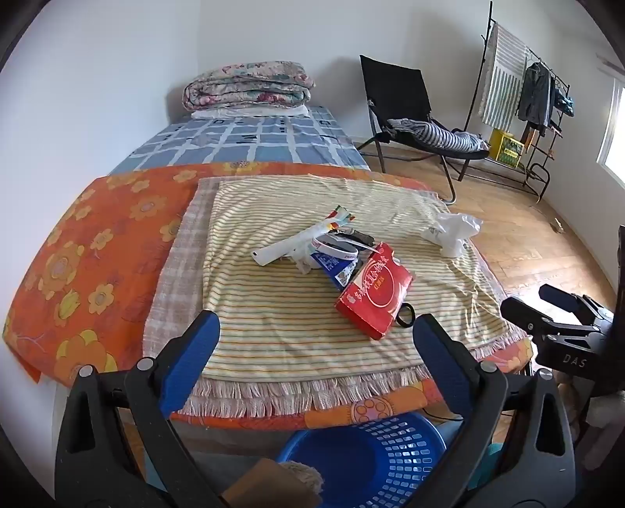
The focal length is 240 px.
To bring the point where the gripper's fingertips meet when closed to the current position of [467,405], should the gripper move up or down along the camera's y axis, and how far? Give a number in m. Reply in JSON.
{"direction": "down", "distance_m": 0.017}

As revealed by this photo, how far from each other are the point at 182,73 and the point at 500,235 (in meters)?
2.28

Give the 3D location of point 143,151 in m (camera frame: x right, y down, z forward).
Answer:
(-0.741, -0.417, 0.799)

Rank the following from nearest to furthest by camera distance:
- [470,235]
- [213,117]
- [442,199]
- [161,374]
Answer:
[161,374] → [470,235] → [213,117] → [442,199]

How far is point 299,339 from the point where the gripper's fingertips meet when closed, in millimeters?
185

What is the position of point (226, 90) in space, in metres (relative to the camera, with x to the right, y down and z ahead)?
(-0.482, -0.867, 1.067)

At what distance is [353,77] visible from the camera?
1.52m

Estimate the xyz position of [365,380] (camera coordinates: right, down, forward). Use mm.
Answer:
(66, 169, 268)

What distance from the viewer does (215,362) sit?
25.5 centimetres

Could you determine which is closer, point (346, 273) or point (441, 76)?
point (346, 273)

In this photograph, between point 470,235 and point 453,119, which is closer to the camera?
point 470,235

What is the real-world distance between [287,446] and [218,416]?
0.332ft

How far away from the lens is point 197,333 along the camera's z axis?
3.46 inches

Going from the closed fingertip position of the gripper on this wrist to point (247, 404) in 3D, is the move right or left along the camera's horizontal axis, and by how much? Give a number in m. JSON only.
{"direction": "left", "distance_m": 0.077}

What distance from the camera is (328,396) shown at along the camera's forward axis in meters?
0.25

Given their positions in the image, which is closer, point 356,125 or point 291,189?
point 291,189

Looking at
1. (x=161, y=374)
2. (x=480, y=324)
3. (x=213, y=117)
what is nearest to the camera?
(x=161, y=374)

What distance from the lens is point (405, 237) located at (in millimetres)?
477

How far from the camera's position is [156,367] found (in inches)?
2.53

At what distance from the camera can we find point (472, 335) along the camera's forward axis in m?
0.32

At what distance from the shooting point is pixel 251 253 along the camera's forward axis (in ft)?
1.23

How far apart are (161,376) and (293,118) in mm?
1380

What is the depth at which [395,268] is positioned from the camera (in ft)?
1.21

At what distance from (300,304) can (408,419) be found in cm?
25.3

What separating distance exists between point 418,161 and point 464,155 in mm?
807

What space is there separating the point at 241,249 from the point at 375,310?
0.23m

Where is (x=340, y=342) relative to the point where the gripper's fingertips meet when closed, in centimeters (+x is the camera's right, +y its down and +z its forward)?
(3.5, 9.0, 16.8)
